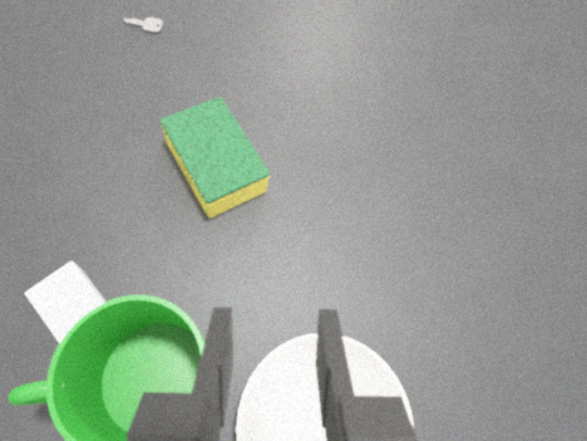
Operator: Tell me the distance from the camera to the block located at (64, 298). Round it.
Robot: Approximately 32 cm.
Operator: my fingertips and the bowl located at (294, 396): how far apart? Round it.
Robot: I'd put it at 22 cm.
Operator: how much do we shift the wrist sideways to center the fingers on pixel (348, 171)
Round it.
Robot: Something like 7 cm right.
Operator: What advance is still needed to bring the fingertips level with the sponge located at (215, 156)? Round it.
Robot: Estimated 26 cm.
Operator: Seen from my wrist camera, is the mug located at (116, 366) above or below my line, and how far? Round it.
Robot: 15 cm down in the wrist view.
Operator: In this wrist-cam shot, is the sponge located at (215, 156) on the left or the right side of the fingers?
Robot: Should be left.
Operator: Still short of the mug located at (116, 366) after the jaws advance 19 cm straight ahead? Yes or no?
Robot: no
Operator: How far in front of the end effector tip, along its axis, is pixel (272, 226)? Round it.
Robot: Around 25 cm forward.
